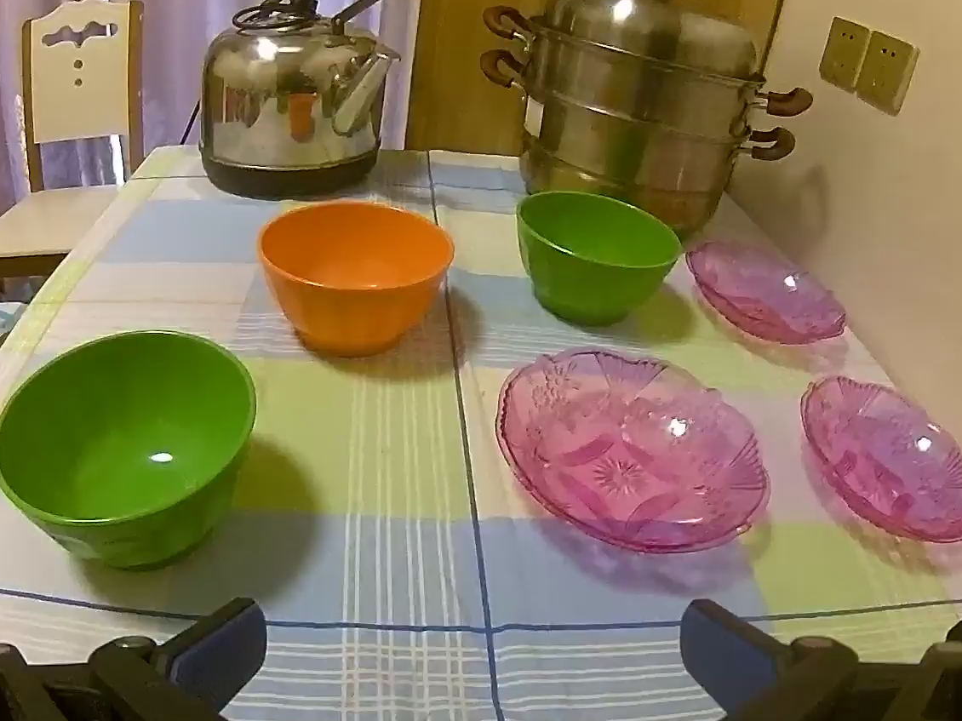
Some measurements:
Is the claim 'the large green bowl seen at (123, 443) is not on the left side of the photo' correct? -> no
To centre the steel kettle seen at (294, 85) by extending the frame, which side should I extend, right or left? -> left
